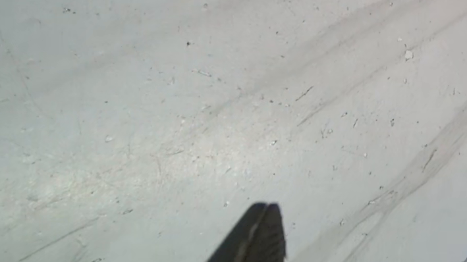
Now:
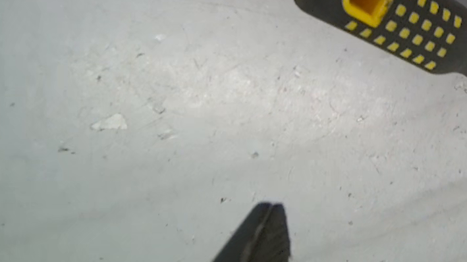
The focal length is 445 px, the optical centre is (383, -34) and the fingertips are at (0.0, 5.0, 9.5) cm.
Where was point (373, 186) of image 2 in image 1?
[291, 24]
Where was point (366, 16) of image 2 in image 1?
out of view
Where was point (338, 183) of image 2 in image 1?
[266, 24]
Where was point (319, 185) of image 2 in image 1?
[254, 26]
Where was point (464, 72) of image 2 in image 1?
out of view
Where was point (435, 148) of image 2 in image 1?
out of view
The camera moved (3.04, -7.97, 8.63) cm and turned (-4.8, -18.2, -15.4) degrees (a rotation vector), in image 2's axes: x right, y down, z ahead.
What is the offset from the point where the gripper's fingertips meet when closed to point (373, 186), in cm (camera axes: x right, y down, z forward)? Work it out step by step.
Same point in image 1: (291, 24)
Lens distortion: small
Without the rotation = (291, 24) rotated by (4.8, 18.2, 15.4) degrees = (426, -21)
Disparity in y = -21 - 186 = -207 px
Pixels from centre = -21 - (-34) = 13 px
Depth = (focal length · move down - pixels from centre · move ahead) / disparity = (445 · (-7.97) - 13 · 8.63) / (-207) = (-3546.65 - 112.19) / (-207) = -3658.84 / (-207) = 17.7 cm
Right of the camera ≈ -0.4 cm
Down from the camera ≈ 8.2 cm
Offset = (right, down, depth) - fingertips = (-0.4, 8.2, 17.7) - (0.0, 5.0, 9.5) = (-0.4, 3.2, 8.2) cm
Would closing now pinch that exact spot? no
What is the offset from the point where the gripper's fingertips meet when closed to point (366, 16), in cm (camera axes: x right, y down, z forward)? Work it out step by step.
Same point in image 1: out of view, so can't triangulate
Depth ≈ 12.8 cm
Right of the camera = (x - centre x) · depth / focal length = (366 - 383) · 12.8 / 445 = -0.5 cm
Down from the camera = (y - centre y) · depth / focal length = (16 - (-34)) · 12.8 / 445 = 1.4 cm
Offset = (right, down, depth) - fingertips = (-0.5, 1.4, 12.8) - (0.0, 5.0, 9.5) = (-0.5, -3.6, 3.3) cm
Would closing now pinch that exact spot? no
